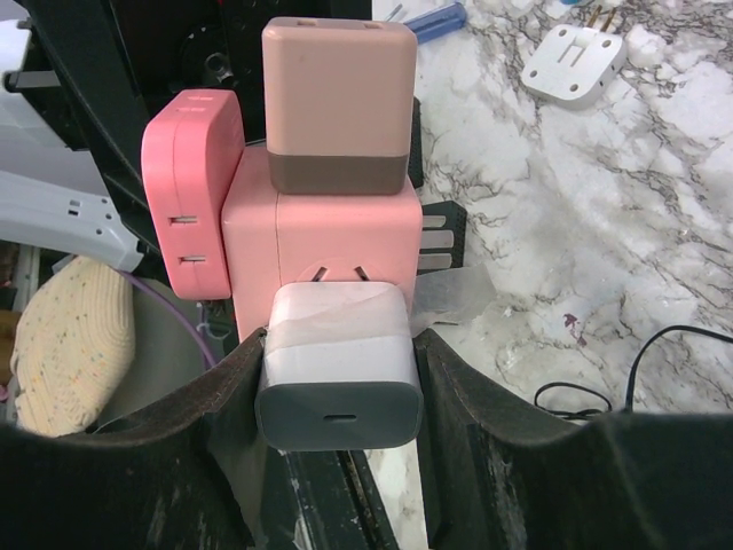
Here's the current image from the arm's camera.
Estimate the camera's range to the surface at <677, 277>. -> 272 mm
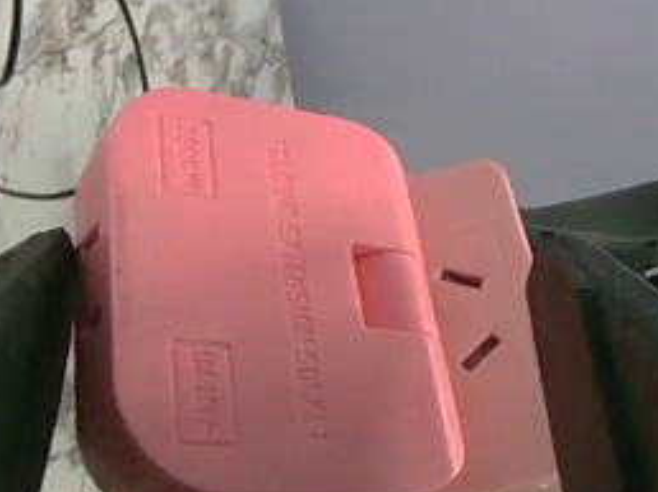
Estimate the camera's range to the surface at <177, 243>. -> 141 mm
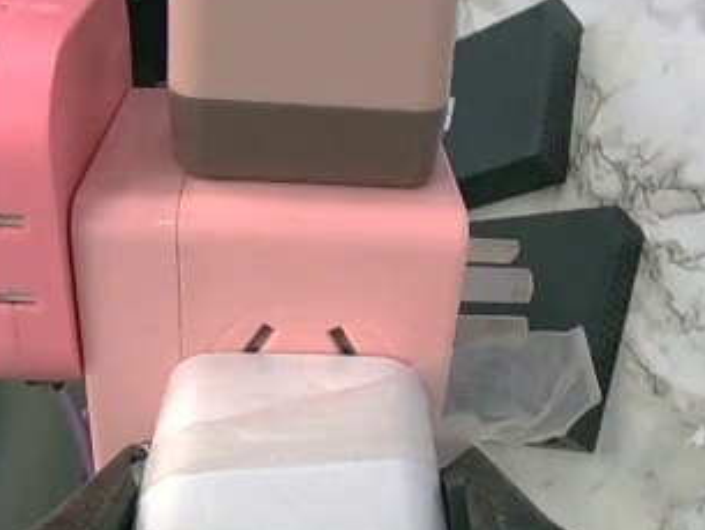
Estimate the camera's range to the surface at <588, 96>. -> 459 mm
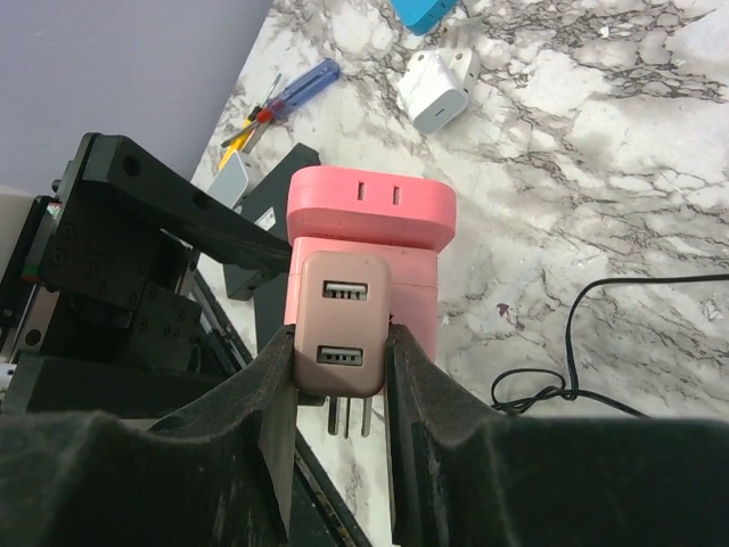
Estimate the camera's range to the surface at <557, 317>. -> 283 mm
